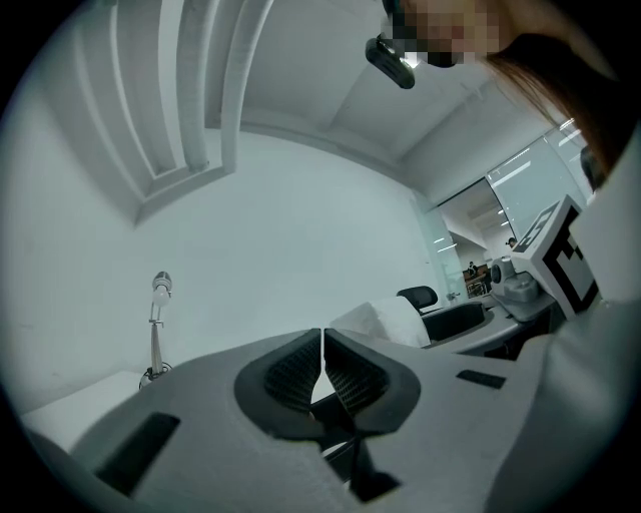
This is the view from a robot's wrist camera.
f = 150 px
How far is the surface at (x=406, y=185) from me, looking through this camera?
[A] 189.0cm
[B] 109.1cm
[A] 189.0cm
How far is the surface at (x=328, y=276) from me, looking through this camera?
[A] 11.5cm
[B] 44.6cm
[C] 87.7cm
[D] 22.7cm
[C] 87.7cm
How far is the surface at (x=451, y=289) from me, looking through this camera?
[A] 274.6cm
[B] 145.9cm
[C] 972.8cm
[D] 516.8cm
[B] 145.9cm
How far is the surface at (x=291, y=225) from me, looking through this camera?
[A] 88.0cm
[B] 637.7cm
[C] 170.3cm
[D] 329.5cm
[A] 88.0cm
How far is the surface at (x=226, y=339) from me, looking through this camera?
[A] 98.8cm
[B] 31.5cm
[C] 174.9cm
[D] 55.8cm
[D] 55.8cm
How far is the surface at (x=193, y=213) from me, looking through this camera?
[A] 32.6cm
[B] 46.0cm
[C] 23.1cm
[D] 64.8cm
[D] 64.8cm
